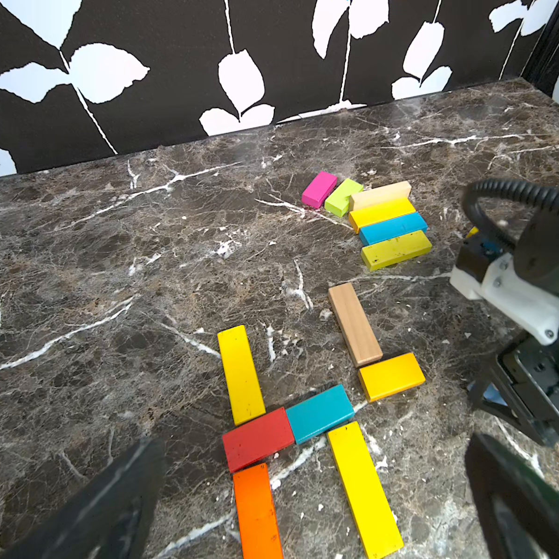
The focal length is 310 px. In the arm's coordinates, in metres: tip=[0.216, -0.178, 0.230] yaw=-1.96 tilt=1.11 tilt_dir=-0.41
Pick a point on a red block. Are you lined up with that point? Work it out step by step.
Red block: pixel (260, 437)
Where the gripper would land if lowered vertically: (300, 496)
Gap right in the picture ≈ -0.037 m
Gap up in the picture ≈ 0.041 m
Picture right, in the arm's axes = (cos(yaw), sin(yaw)) = (cos(-1.96), sin(-1.96)) = (-0.379, -0.925)
Picture up, in the arm's axes = (-sin(yaw), cos(yaw)) = (0.925, -0.379)
Move = gap right · picture right + gap up · picture up = -0.037 · (-0.379, -0.925) + 0.041 · (0.925, -0.379) = (0.052, 0.019) m
New position = tip + move = (0.216, -0.178) + (0.052, 0.019) = (0.268, -0.159) m
Distance to move = √(0.052² + 0.019²) = 0.055 m
Lined up (within 0.02 m)? 0.055 ≥ 0.02, so no
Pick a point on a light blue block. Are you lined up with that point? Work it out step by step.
Light blue block: pixel (325, 410)
Where the gripper would land if lowered vertically: (300, 496)
Gap right in the picture ≈ 0.021 m
Gap up in the picture ≈ 0.062 m
Picture right, in the arm's axes = (cos(yaw), sin(yaw)) = (cos(-1.96), sin(-1.96)) = (-0.379, -0.925)
Picture up, in the arm's axes = (-sin(yaw), cos(yaw)) = (0.925, -0.379)
Move = gap right · picture right + gap up · picture up = 0.021 · (-0.379, -0.925) + 0.062 · (0.925, -0.379) = (0.049, -0.043) m
New position = tip + move = (0.216, -0.178) + (0.049, -0.043) = (0.265, -0.221) m
Distance to move = √(0.049² + (-0.043)²) = 0.065 m
Lined up (within 0.02 m)? 0.065 ≥ 0.02, so no
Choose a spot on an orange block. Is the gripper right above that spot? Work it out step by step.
Orange block: pixel (257, 517)
Where the gripper would land if lowered vertically: (300, 496)
Gap right in the picture ≈ -0.036 m
Gap up in the picture ≈ -0.013 m
Picture right, in the arm's axes = (cos(yaw), sin(yaw)) = (cos(-1.96), sin(-1.96)) = (-0.379, -0.925)
Picture up, in the arm's axes = (-sin(yaw), cos(yaw)) = (0.925, -0.379)
Move = gap right · picture right + gap up · picture up = -0.036 · (-0.379, -0.925) + (-0.013) · (0.925, -0.379) = (0.002, 0.038) m
New position = tip + move = (0.216, -0.178) + (0.002, 0.038) = (0.218, -0.140) m
Distance to move = √(0.002² + 0.038²) = 0.038 m
Lined up (within 0.02 m)? 0.038 ≥ 0.02, so no
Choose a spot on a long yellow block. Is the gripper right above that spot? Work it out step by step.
Long yellow block: pixel (375, 521)
Where the gripper would land if lowered vertically: (300, 496)
Gap right in the picture ≈ 0.058 m
Gap up in the picture ≈ -0.016 m
Picture right, in the arm's axes = (cos(yaw), sin(yaw)) = (cos(-1.96), sin(-1.96)) = (-0.379, -0.925)
Picture up, in the arm's axes = (-sin(yaw), cos(yaw)) = (0.925, -0.379)
Move = gap right · picture right + gap up · picture up = 0.058 · (-0.379, -0.925) + (-0.016) · (0.925, -0.379) = (-0.037, -0.048) m
New position = tip + move = (0.216, -0.178) + (-0.037, -0.048) = (0.179, -0.226) m
Distance to move = √((-0.037)² + (-0.048)²) = 0.061 m
Lined up (within 0.02 m)? 0.061 ≥ 0.02, so no
